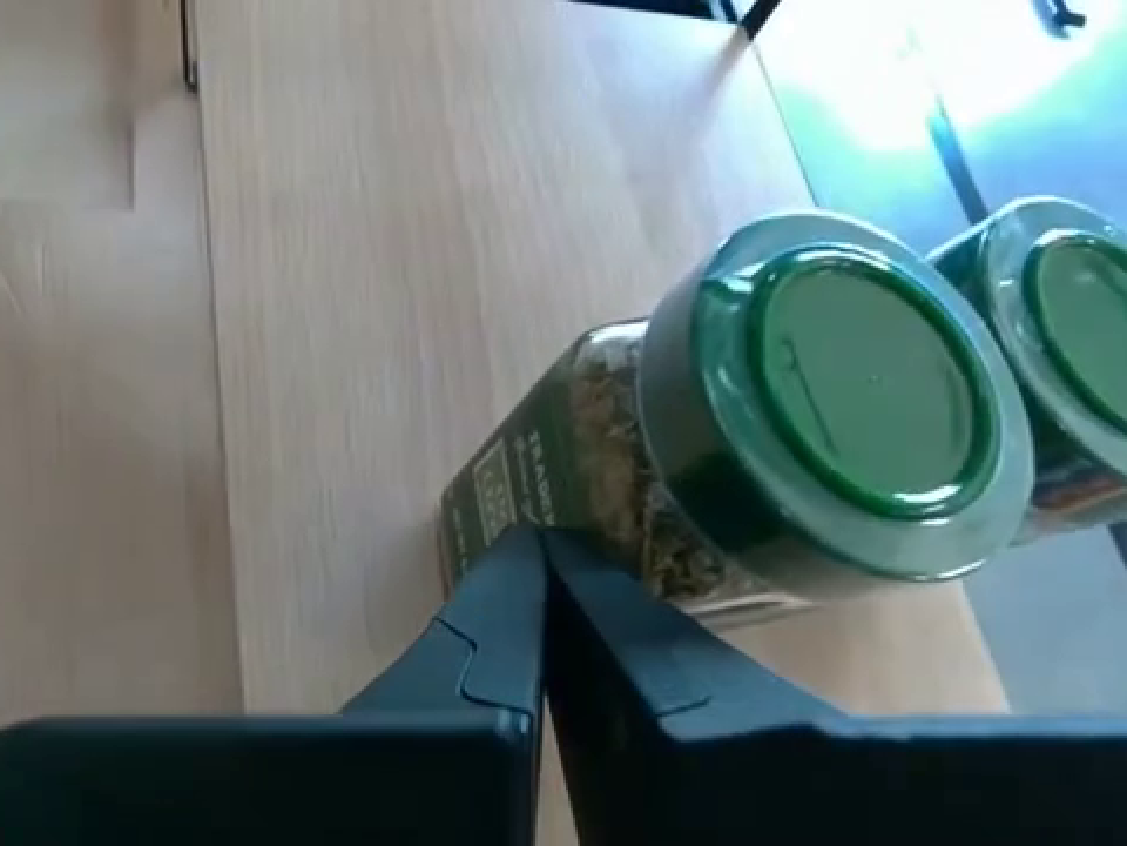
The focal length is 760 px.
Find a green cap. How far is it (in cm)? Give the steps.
Position in the image: (874, 386)
Edges: (766, 264), (972, 496)
Apparent span = √((972 - 766)² + (496 - 264)²) = 310 px
Physical span ≈ 3.7 cm
Depth = focal length × physical span / apparent span = 760 × 3.7 / 310 = 9.1 cm
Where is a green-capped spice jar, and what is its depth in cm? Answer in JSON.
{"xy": [775, 433], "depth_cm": 8.6}
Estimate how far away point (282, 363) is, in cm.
17.9
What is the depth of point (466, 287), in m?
0.201
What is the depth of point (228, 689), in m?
0.189
